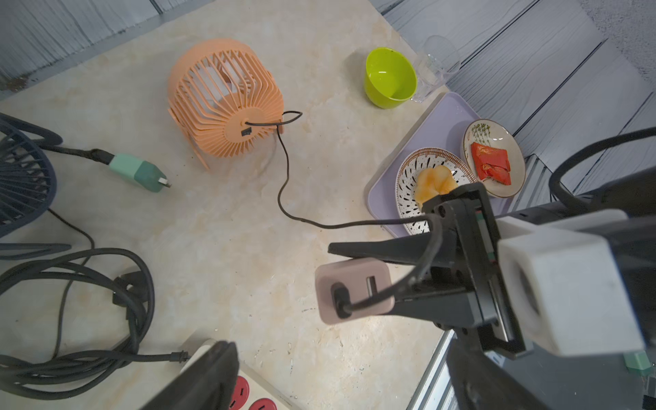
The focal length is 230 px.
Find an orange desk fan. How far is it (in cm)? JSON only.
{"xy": [224, 93], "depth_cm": 27.8}
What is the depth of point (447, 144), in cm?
51.3
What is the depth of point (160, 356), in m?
0.274
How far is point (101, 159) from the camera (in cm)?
29.1
